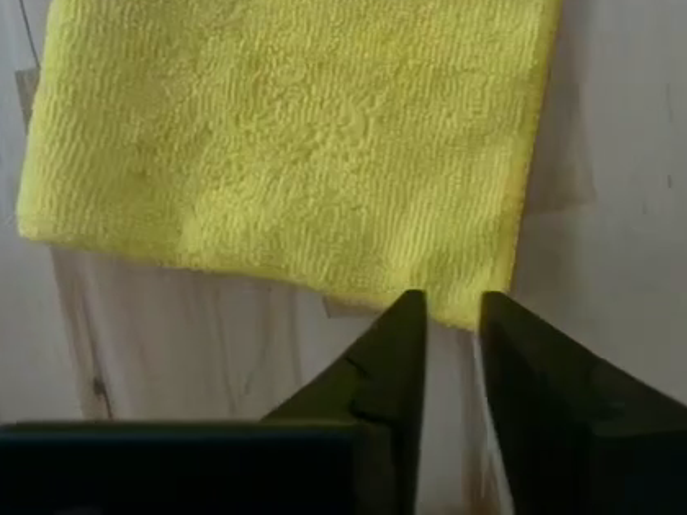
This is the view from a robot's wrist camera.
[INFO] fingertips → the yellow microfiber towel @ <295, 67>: 9 cm.
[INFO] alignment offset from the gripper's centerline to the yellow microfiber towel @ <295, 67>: Left 4 cm, then up 5 cm.
